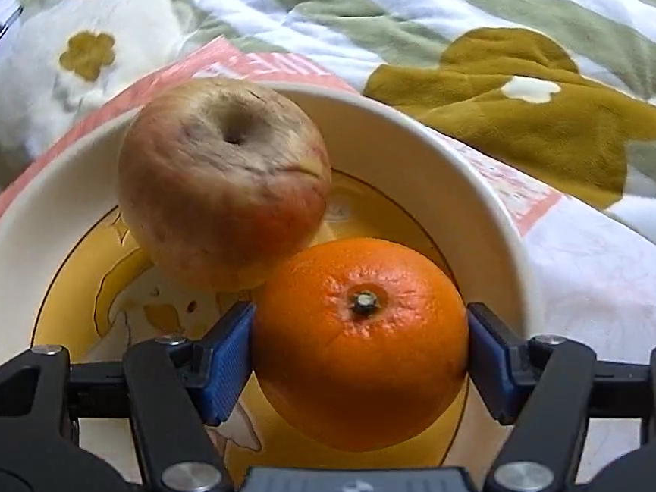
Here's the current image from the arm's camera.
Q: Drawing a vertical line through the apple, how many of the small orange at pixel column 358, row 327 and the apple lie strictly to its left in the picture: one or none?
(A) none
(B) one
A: (A)
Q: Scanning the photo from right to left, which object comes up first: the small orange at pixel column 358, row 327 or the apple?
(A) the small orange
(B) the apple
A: (A)
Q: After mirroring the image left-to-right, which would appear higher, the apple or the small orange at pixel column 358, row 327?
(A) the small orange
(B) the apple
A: (B)
